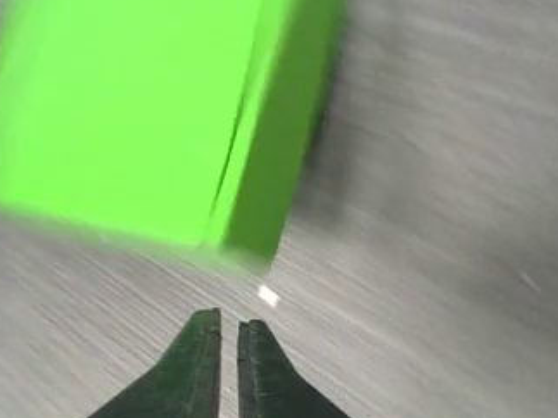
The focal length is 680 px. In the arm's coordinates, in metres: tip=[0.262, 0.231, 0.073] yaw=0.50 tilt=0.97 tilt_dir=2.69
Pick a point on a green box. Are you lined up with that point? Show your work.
Green box: pixel (151, 92)
Where the gripper would land if it went straight down: (365, 289)
Gap right in the image ≈ -0.045 m
Gap up in the image ≈ 0.054 m
Image right, in the arm's axes = (cos(yaw), sin(yaw)) = (cos(0.50), sin(0.50)) = (0.878, 0.479)
Image up, in the arm's axes = (-sin(yaw), cos(yaw)) = (-0.479, 0.878)
Move = gap right * image right + gap up * image up = -0.045 * (0.878, 0.479) + 0.054 * (-0.479, 0.878) = (-0.065, 0.026) m
New position = tip + move = (0.262, 0.231) + (-0.065, 0.026) = (0.197, 0.257) m
Distance to move = sqrt((-0.065)^2 + 0.026^2) = 0.070 m
Lined up (within 0.02 m)? 0.070 >= 0.02, so no
